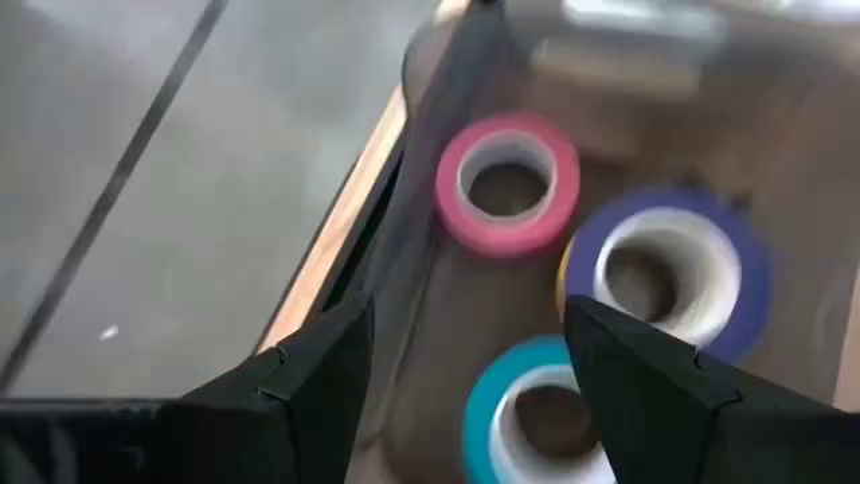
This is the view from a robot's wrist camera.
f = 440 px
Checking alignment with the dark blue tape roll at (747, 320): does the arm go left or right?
right
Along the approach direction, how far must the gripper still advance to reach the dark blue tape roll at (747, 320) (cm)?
approximately 2.0 centimeters
